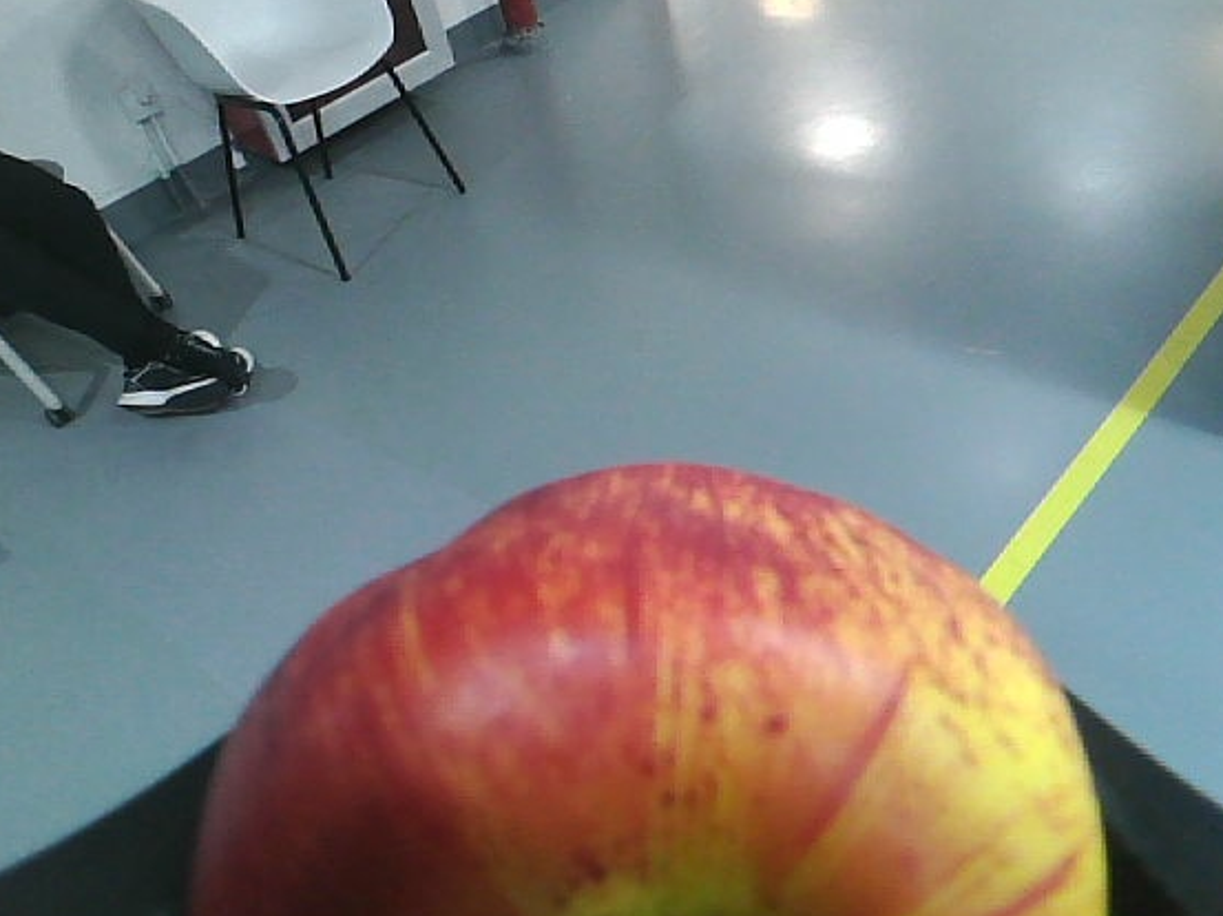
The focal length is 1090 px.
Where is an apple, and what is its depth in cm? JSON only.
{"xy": [680, 742], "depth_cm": 7.5}
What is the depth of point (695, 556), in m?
0.085
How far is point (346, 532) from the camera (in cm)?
203.7
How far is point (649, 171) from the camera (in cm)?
294.8
